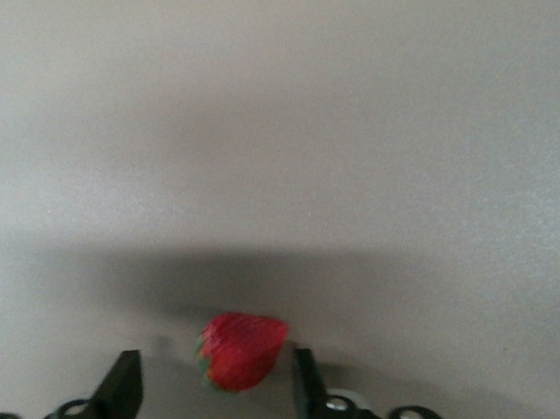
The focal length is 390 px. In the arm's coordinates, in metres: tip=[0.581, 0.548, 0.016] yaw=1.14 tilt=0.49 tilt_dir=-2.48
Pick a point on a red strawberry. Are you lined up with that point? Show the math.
Red strawberry: at (241, 344)
Spot straight below the gripper: (216, 367)
Offset right in the image ≈ 0.012 m
Offset up in the image ≈ 0.011 m
Image right, in the arm's axes = (cos(yaw), sin(yaw)) = (cos(1.14), sin(1.14)) = (0.418, 0.909)
Image up, in the arm's axes = (-sin(yaw), cos(yaw)) = (-0.909, 0.418)
Move = offset right × image right + offset up × image up = 0.012 × (0.418, 0.909) + 0.011 × (-0.909, 0.418) = (-0.005, 0.016) m
New position = tip + move = (0.581, 0.548) + (-0.005, 0.016) = (0.576, 0.564) m
Distance to move = √((-0.005)² + 0.016²) = 0.017 m
Lined up (within 0.02 m)? 0.017 < 0.02, so yes
